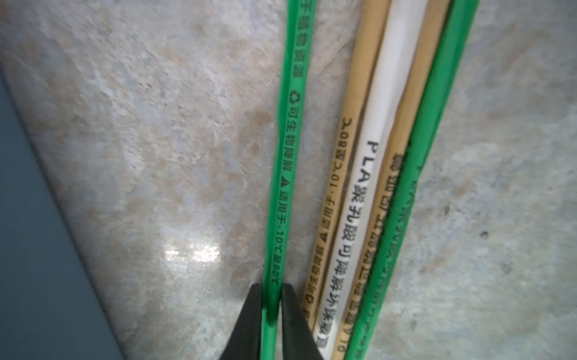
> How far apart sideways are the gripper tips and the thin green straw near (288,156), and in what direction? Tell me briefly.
Probably 0.2 centimeters right.
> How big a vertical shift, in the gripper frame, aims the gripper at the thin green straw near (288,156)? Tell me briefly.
The thin green straw near (288,156) is 6.0 centimeters up.
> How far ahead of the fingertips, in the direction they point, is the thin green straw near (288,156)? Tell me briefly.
1.3 centimeters or so.
